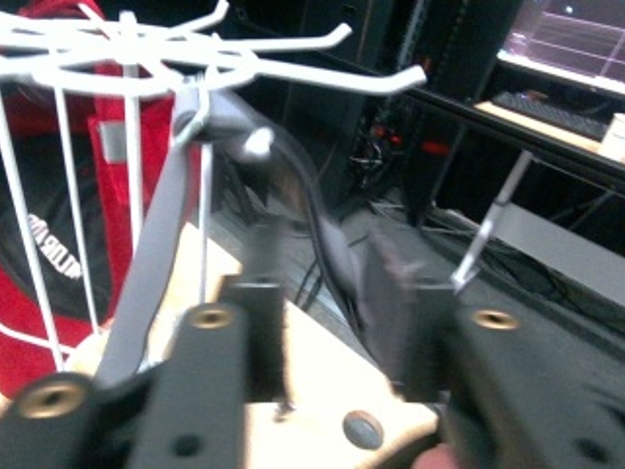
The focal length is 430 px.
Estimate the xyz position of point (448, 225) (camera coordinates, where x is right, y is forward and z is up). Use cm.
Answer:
(63.8, 205.9, 4.2)

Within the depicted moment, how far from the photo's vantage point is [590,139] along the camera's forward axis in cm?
112.6

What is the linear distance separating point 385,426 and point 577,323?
154.2 centimetres

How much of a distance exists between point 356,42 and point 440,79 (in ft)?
1.92

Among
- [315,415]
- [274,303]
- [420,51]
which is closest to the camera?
[274,303]

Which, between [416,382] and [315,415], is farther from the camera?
[315,415]

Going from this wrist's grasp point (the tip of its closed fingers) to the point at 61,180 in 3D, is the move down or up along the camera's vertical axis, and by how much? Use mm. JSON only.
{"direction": "up", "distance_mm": 45}

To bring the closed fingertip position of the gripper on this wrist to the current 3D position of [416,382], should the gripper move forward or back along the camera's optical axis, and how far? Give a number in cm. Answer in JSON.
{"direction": "back", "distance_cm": 3.1}

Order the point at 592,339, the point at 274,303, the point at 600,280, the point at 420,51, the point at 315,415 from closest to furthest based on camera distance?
the point at 274,303 < the point at 315,415 < the point at 600,280 < the point at 592,339 < the point at 420,51

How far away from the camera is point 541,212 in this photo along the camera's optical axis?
1733 millimetres

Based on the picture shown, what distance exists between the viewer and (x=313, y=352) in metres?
0.56

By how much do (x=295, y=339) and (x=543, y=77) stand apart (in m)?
1.23

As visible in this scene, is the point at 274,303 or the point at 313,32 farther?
the point at 313,32

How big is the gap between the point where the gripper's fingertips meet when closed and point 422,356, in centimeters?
4.1

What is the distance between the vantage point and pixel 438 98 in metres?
1.02

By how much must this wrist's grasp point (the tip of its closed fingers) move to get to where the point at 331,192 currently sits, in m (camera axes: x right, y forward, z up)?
(0.073, 1.693, 0.184)

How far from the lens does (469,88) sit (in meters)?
1.53

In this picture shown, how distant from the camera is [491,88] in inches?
57.75

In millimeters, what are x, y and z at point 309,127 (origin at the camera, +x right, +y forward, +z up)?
(-15, 1730, 433)

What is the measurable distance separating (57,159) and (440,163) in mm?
1466

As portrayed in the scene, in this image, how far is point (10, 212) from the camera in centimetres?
27.2

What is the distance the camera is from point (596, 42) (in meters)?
1.24

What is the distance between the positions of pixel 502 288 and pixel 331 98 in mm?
1044

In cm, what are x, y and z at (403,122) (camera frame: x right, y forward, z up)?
(41.1, 197.2, 51.4)

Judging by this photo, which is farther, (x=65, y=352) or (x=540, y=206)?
(x=540, y=206)

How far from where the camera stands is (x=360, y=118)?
5.445ft

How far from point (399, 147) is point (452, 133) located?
1.674 ft
